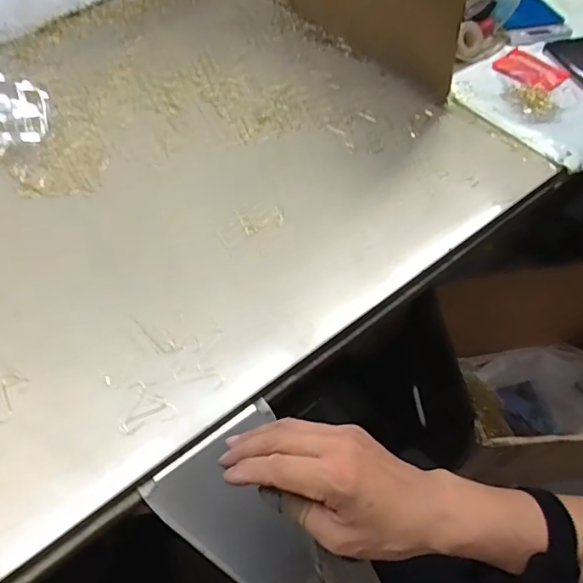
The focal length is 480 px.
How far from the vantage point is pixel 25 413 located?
400mm

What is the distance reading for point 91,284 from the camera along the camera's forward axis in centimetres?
46.6

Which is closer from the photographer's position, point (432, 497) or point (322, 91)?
point (432, 497)

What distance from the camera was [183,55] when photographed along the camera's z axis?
70.7 cm

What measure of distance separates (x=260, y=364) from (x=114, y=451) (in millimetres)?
135

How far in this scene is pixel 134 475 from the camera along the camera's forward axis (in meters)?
0.370

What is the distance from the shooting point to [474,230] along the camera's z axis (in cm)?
50.6

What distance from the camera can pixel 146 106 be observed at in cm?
63.9

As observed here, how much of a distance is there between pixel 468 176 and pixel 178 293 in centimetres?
36.2

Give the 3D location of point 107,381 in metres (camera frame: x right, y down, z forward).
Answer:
(-0.158, 0.077, 0.413)

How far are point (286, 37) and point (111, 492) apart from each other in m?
0.672

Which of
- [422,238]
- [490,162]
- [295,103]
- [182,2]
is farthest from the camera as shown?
[182,2]

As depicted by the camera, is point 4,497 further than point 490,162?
No

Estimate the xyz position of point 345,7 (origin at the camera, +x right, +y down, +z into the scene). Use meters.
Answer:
(0.080, -0.421, 0.699)

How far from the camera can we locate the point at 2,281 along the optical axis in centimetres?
47.4

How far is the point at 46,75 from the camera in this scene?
0.684 meters

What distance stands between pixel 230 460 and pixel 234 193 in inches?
11.93

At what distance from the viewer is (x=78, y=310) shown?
45.1 cm

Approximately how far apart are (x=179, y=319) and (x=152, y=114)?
0.327m

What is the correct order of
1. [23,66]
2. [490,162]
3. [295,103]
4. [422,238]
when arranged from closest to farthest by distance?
[422,238] → [490,162] → [295,103] → [23,66]

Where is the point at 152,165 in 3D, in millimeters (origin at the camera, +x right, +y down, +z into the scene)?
(-166, -150, 568)

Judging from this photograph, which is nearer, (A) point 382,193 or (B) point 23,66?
(A) point 382,193

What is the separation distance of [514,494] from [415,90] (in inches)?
20.37
